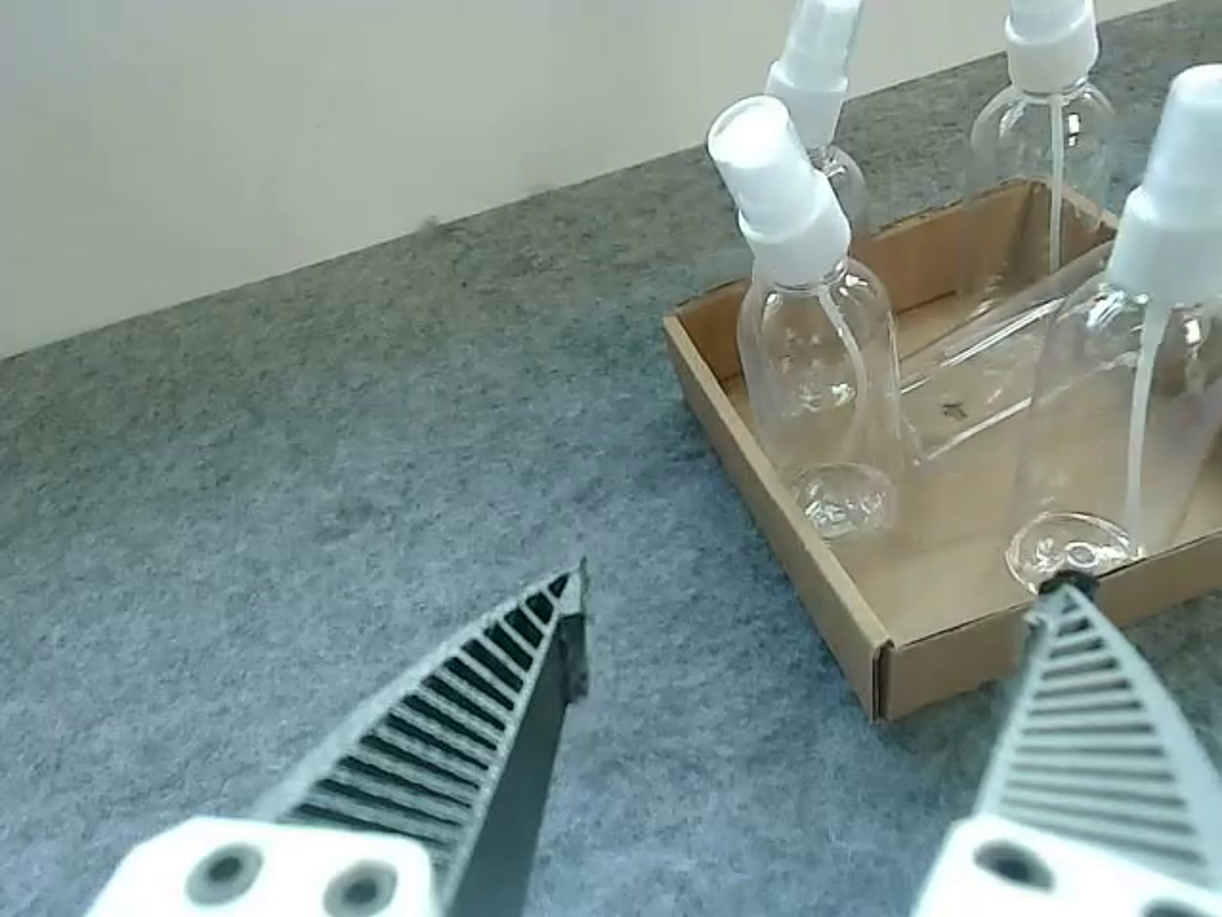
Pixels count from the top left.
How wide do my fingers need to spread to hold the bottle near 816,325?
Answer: 4.0 cm.
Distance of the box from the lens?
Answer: 20.5 cm.
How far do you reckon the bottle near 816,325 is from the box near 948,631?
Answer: 8.1 cm.
